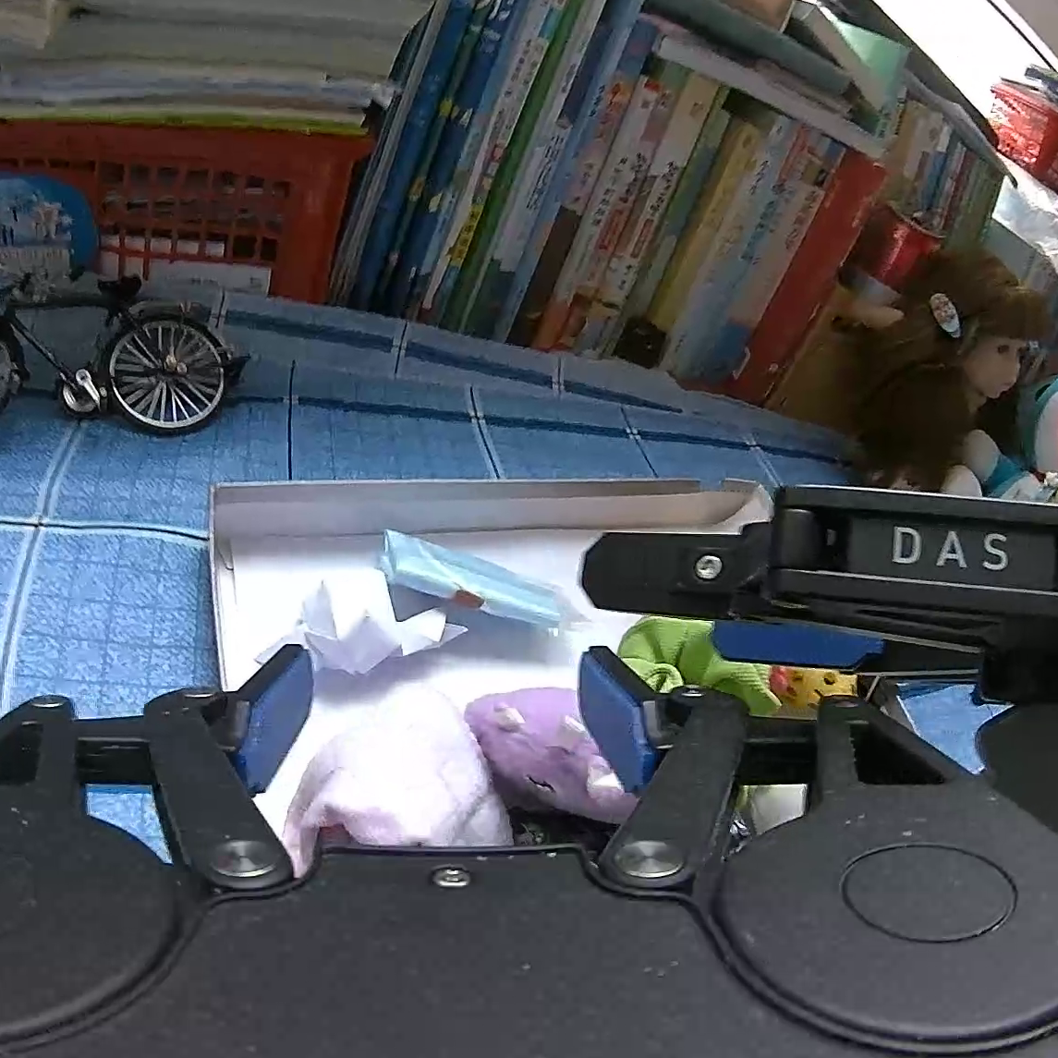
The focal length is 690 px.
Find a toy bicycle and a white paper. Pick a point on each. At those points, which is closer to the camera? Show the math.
Toy bicycle: at (159, 370), depth ~ 33.0 cm
White paper: at (349, 628), depth ~ 23.7 cm
Comparison: 23.7 < 33.0
Closer: white paper
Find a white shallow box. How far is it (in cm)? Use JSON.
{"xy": [282, 541], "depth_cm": 28.3}
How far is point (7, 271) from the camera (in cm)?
31.8
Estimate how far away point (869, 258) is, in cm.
46.5
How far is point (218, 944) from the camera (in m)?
0.05
